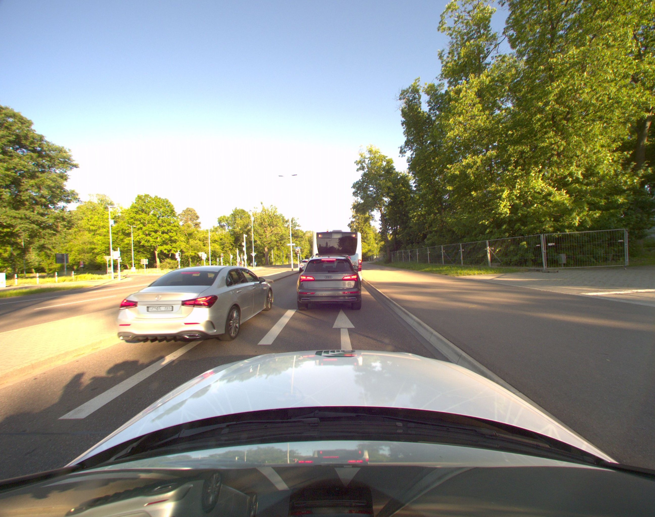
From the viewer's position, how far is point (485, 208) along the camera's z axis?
1909cm

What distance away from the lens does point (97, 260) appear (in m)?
69.5

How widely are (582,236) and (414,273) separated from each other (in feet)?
29.3

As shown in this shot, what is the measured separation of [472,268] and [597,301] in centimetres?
1107

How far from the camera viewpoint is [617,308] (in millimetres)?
5109

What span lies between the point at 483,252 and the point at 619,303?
1349cm

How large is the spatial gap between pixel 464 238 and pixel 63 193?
44003mm

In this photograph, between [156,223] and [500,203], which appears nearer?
[500,203]

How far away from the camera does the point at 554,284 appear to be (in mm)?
8873

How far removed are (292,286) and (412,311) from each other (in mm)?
8652

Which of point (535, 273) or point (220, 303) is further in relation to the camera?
point (535, 273)

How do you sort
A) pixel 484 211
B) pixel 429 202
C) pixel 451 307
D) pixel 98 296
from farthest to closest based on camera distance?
pixel 429 202, pixel 484 211, pixel 98 296, pixel 451 307

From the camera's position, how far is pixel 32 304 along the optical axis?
9.75 meters

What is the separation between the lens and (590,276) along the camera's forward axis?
1005 centimetres

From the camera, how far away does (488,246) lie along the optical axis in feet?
53.2

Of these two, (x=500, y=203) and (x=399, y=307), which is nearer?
(x=399, y=307)

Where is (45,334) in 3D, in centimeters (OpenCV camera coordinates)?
(-557, 149, 477)

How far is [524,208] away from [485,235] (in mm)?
2668

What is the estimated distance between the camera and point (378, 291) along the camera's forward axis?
9973mm

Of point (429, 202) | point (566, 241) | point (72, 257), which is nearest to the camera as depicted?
point (566, 241)

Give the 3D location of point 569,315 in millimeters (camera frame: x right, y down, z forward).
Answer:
(4742, 1143, 4890)

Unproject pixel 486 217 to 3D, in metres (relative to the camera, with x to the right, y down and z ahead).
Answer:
(11.03, -2.80, 17.48)

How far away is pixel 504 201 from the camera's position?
1648 cm
